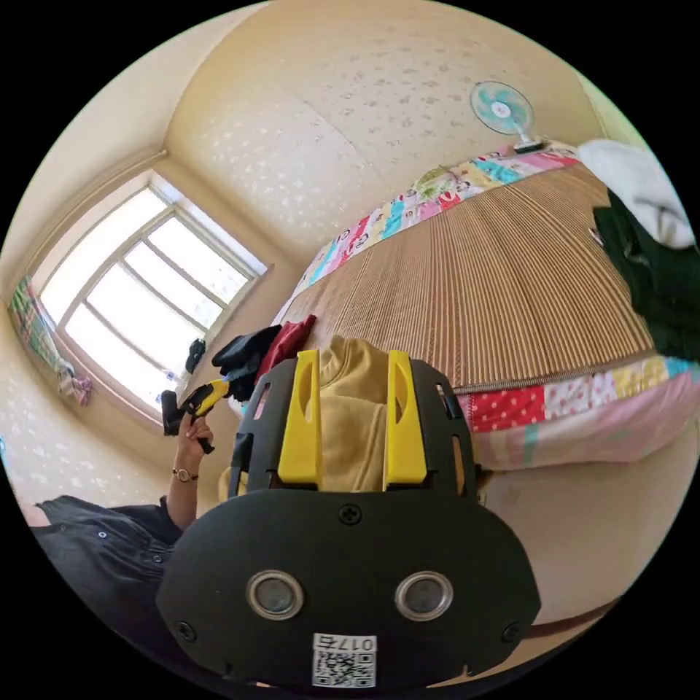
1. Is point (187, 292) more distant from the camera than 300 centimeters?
no
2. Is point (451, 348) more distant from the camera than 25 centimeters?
yes
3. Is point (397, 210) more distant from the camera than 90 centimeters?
yes
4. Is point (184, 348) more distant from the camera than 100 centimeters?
yes
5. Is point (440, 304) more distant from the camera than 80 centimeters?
no
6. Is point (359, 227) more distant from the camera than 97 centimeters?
yes
